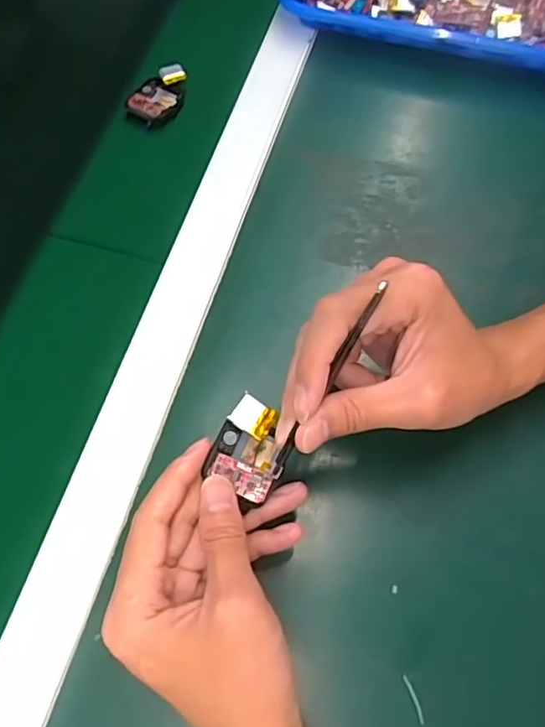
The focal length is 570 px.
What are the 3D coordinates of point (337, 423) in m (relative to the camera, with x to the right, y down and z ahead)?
(0.030, 0.029, 0.276)

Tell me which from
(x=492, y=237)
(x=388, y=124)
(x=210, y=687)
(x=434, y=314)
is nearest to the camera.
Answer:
(x=210, y=687)

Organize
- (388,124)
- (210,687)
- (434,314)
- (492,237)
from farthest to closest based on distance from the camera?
(388,124), (492,237), (434,314), (210,687)

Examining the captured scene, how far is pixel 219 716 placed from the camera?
0.237 meters

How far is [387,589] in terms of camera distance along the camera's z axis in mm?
319

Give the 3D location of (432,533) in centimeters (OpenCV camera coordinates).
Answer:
(9.1, 9.8, 33.3)

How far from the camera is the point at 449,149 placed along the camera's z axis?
0.462 m

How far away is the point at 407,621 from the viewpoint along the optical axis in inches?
12.29

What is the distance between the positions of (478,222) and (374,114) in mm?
130

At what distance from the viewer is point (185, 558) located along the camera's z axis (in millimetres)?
286

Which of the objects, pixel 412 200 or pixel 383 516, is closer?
pixel 383 516

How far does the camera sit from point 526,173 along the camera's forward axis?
17.81 inches

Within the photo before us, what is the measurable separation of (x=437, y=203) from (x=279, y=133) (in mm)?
132

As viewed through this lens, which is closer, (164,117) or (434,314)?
(434,314)

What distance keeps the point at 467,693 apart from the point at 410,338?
18.7 cm

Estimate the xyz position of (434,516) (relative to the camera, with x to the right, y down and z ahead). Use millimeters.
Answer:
(93, 89, 338)

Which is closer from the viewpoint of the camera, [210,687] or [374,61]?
[210,687]

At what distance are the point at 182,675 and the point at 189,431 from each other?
613mm

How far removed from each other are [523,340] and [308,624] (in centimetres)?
19.2

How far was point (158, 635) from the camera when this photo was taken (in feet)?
0.789

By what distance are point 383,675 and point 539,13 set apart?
49.3cm

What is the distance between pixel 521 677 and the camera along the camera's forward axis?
303mm

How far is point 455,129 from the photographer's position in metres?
0.477
